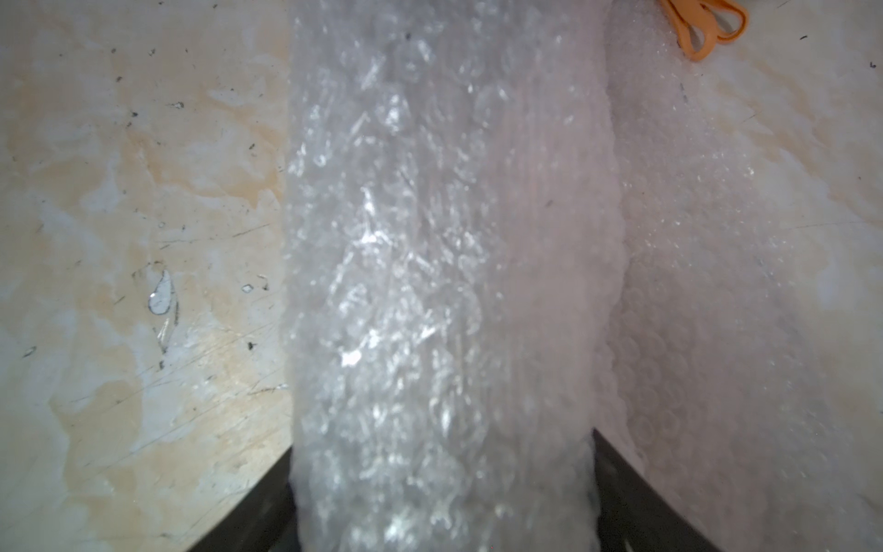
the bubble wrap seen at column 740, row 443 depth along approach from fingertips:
0.03 metres
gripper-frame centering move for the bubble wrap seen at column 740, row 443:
Right 0.13 metres, down 0.04 metres
